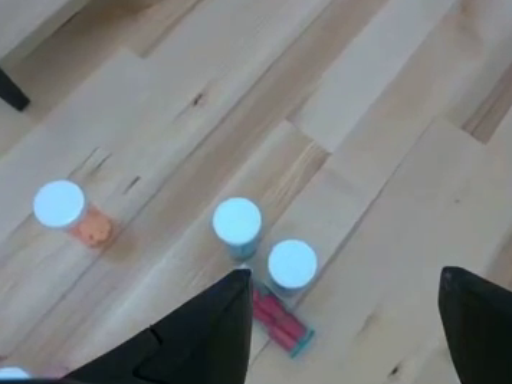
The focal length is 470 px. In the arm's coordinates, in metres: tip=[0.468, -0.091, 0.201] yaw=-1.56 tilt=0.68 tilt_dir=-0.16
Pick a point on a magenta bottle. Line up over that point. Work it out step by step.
Magenta bottle: pixel (279, 322)
Going straight down, the gripper lands at: (279, 337)
Error right in the picture ~ -0.001 m
Error up in the picture ~ 0.008 m
Picture right, in the arm's axes = (cos(yaw), sin(yaw)) = (cos(-1.56), sin(-1.56)) = (0.011, -1.000)
Picture up, in the arm's axes = (-sin(yaw), cos(yaw)) = (1.000, 0.011)
Move = error right * picture right + error up * picture up = -0.001 * (0.011, -1.000) + 0.008 * (1.000, 0.011) = (0.008, 0.001) m
Goal = tip + move = (0.468, -0.091) + (0.008, 0.001) = (0.476, -0.090) m
Distance to move = sqrt(0.008**2 + 0.001**2) = 0.008 m
Lined up before the move (within 0.02 m)? 0.008 < 0.02, so yes
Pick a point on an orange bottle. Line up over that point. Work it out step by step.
Orange bottle: pixel (59, 210)
Going straight down, the gripper lands at: (279, 337)
Error right in the picture ~ -0.124 m
Error up in the picture ~ 0.061 m
Picture right, in the arm's axes = (cos(yaw), sin(yaw)) = (cos(-1.56), sin(-1.56)) = (0.011, -1.000)
Picture up, in the arm's axes = (-sin(yaw), cos(yaw)) = (1.000, 0.011)
Move = error right * picture right + error up * picture up = -0.124 * (0.011, -1.000) + 0.061 * (1.000, 0.011) = (0.060, 0.125) m
Goal = tip + move = (0.468, -0.091) + (0.060, 0.125) = (0.528, 0.034) m
Distance to move = sqrt(0.060**2 + 0.125**2) = 0.139 m
Lined up before the move (within 0.02 m)? 0.139 >= 0.02, so no
